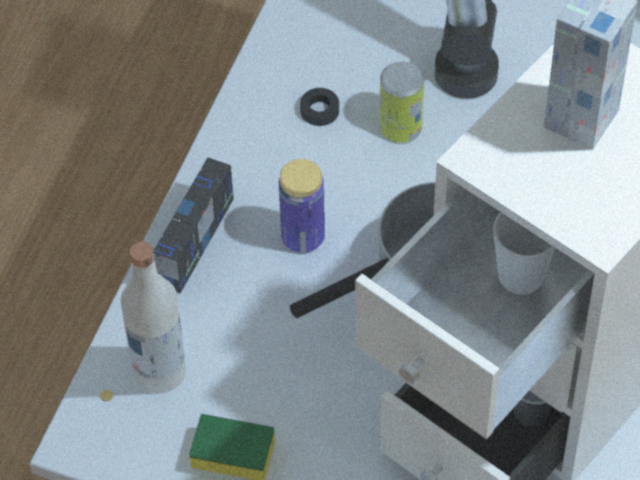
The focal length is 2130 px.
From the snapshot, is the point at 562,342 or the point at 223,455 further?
the point at 223,455

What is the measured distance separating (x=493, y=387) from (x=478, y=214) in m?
0.307

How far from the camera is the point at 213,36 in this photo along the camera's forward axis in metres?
4.259

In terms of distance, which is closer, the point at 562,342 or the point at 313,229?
the point at 562,342

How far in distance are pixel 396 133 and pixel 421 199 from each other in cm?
15.4

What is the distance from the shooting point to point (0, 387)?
3.807 metres

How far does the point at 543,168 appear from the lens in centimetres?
254.7

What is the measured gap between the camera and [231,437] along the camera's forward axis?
2.901m

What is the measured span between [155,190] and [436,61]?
0.936 m

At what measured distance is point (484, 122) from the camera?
2587mm

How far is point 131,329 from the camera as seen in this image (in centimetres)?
286.1

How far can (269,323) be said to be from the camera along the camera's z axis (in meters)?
3.047

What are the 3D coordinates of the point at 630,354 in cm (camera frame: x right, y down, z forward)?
(40.2, 14.8, 275.9)

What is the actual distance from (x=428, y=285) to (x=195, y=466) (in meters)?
0.471

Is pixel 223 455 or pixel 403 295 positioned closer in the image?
pixel 403 295

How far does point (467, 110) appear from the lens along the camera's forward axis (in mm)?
3259

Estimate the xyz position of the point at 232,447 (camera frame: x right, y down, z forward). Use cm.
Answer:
(-11.9, 28.2, 289.2)
